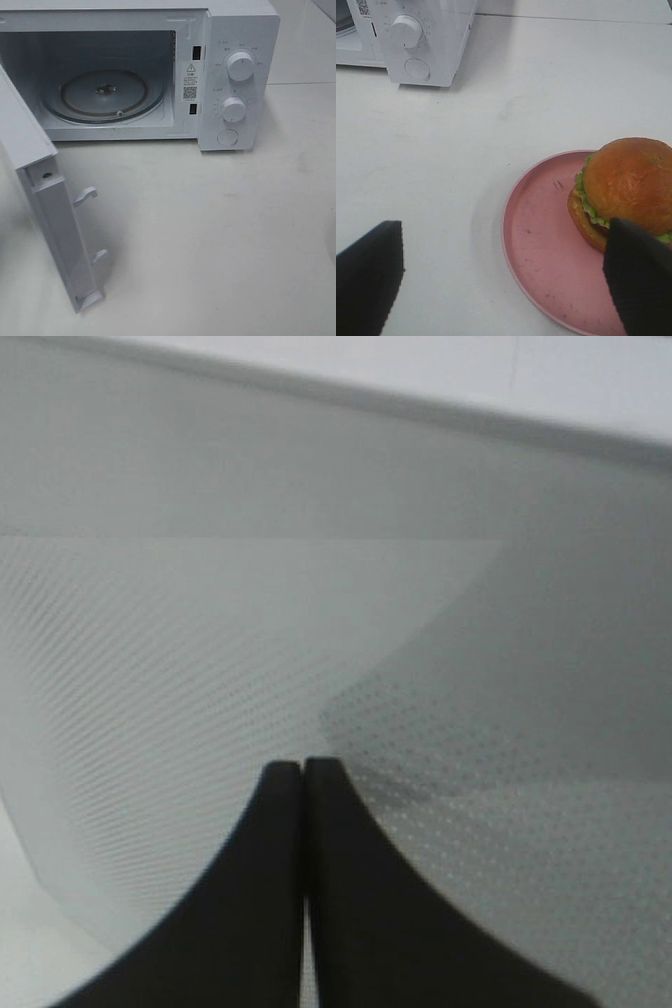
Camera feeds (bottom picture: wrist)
[request] Tell me: the point at (161, 452) or the point at (63, 886), which is nearer the camera?
A: the point at (161, 452)
B: the point at (63, 886)
[reply] A
[request] What distance is the point at (62, 375) from the camera at?
A: 6.5 centimetres
B: 11.9 centimetres
C: 3.5 centimetres
[reply] B
[request] What is the distance between the camera and the point at (432, 910)?
A: 2.1 centimetres
B: 4.9 centimetres
C: 3.2 centimetres
D: 7.6 centimetres
[reply] D
[request] does the point at (661, 954) sit further than 20 centimetres away from the lens
A: Yes
B: No
[reply] B
[request] Could you check which is nearer to the camera, the point at (434, 600) or the point at (194, 914)?
A: the point at (434, 600)
B: the point at (194, 914)
[reply] B
[request] Say how far the point at (62, 375) is from the point at (161, 452).
A: 9.8 centimetres
B: 2.4 centimetres
C: 6.1 centimetres
D: 3.8 centimetres
[reply] B
